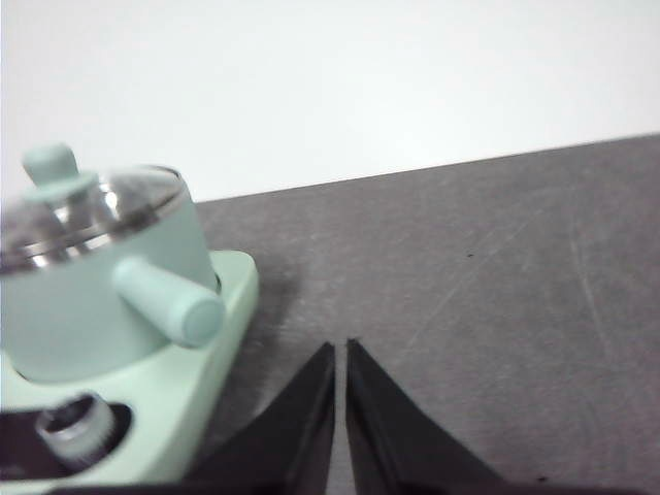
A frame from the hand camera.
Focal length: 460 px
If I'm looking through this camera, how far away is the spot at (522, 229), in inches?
From the viewpoint of this photo, the spot at (522, 229) is 19 inches away.
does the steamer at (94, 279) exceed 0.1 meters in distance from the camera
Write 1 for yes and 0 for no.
1
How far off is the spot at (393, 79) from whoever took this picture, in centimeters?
The camera sees the spot at (393, 79) at a depth of 67 centimeters.
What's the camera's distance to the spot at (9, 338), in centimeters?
In camera coordinates, the spot at (9, 338) has a depth of 29 centimeters.
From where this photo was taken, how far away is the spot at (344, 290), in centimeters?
The range from the camera to the spot at (344, 290) is 45 centimeters.
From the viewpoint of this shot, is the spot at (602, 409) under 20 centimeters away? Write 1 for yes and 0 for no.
0
